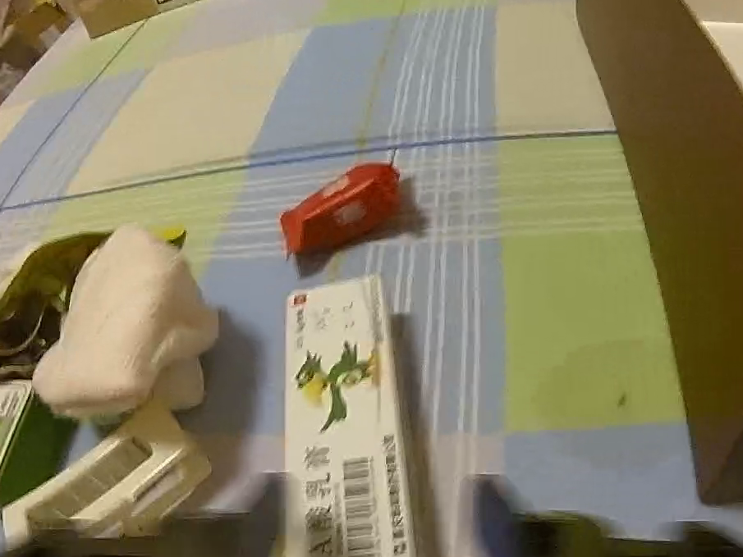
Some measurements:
1. distance camera the counter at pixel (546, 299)
a) 24.1 centimetres b) 12.6 centimetres
a) 24.1 centimetres
2. Tell me how long the small red wrapper is, end to end.
a) 5.9 centimetres b) 1.0 centimetres c) 3.2 centimetres d) 1.8 centimetres
a) 5.9 centimetres
3. What's the minimum gripper opening that fits around the small red wrapper?
a) 2.9 centimetres b) 1.5 centimetres
a) 2.9 centimetres
4. Give me the depth of the small red wrapper.
a) 85.6 centimetres b) 26.7 centimetres c) 14.9 centimetres d) 47.8 centimetres
b) 26.7 centimetres
